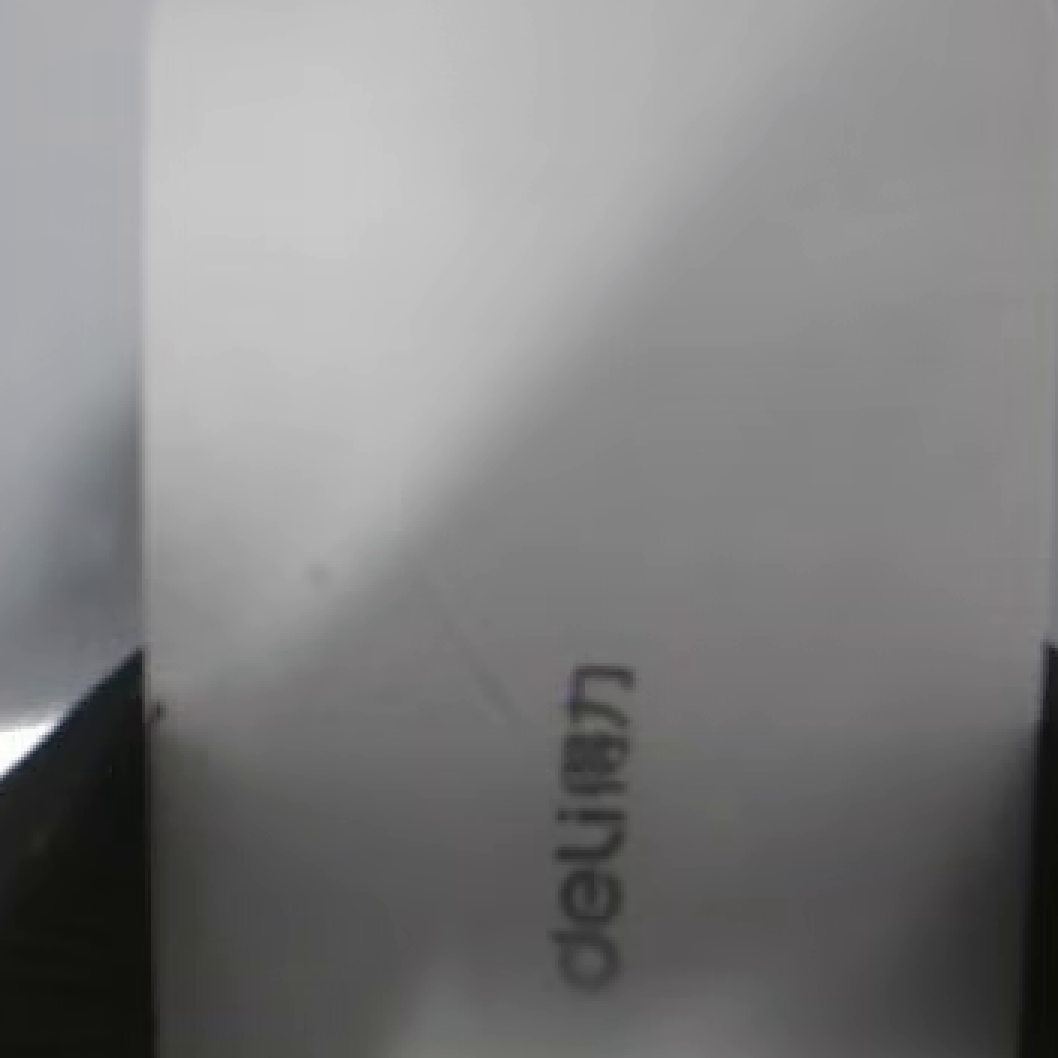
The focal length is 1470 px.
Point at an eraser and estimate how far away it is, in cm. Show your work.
Position in the image: (595, 453)
Endpoints: (146, 515), (1053, 515)
Size in pixels = 1053 - 146 = 907 px
Physical size ≈ 6.4 cm
Depth = focal length · physical size / size in pixels = 1470 · 6.4 / 907 = 10.4 cm
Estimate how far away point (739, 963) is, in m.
0.106
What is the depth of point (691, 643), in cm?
10.4
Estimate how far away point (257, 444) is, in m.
0.103
